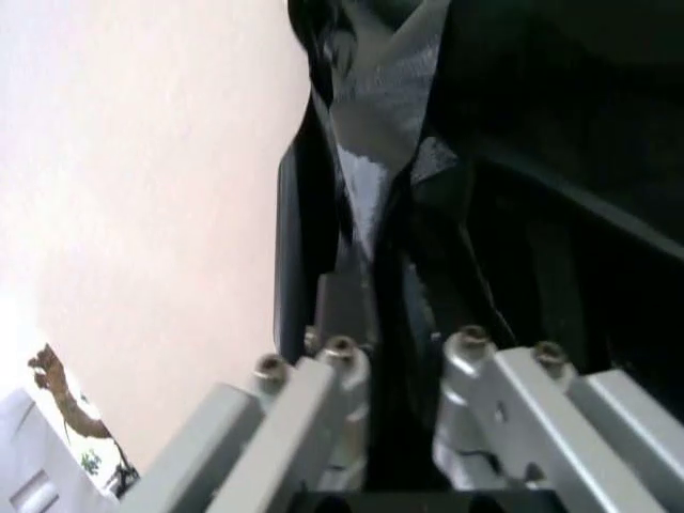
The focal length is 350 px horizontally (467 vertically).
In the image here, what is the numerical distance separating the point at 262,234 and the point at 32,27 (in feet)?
0.940

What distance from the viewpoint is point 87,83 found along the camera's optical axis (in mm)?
341

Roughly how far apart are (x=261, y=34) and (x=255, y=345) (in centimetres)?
21.8

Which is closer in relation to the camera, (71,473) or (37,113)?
(37,113)

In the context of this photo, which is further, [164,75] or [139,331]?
[139,331]

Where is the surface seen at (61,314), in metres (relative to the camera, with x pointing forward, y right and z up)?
(0.481, -0.388, -0.058)

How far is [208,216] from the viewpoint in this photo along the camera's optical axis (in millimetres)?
331

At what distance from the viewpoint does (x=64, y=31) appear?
0.331 metres

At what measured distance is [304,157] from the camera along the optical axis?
0.201 metres

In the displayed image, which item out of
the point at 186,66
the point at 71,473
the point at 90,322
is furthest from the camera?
the point at 71,473

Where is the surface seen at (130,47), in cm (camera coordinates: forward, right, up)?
(30.8, -18.6, 14.2)

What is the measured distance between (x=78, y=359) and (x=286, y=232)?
0.472m

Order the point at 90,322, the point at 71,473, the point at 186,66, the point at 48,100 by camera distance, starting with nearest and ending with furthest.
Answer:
the point at 186,66
the point at 48,100
the point at 90,322
the point at 71,473

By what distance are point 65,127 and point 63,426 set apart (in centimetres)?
85.6

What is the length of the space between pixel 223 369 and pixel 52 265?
10.71 inches

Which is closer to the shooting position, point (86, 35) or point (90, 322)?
point (86, 35)

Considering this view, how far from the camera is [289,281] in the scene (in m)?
0.197

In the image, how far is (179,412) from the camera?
446mm

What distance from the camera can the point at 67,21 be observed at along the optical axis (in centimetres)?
32.6

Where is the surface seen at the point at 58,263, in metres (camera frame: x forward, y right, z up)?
(0.449, -0.366, -0.004)

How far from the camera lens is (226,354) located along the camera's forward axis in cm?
37.9

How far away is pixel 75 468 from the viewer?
0.943 metres

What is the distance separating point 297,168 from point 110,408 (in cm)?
48.3
